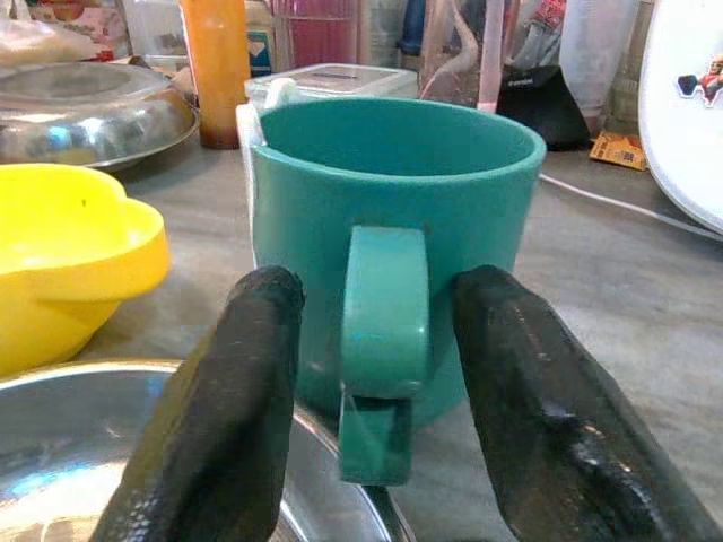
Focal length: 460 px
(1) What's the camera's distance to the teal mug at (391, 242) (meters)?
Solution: ~0.093 meters
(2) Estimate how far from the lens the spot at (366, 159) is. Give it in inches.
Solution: ~6.8 inches
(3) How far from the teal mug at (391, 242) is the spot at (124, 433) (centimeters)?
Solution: ~10.3 centimeters
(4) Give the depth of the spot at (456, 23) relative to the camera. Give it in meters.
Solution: ~0.352 meters
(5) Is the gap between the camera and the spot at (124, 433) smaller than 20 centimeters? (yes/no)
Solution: yes
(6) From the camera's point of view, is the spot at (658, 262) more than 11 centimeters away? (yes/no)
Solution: yes
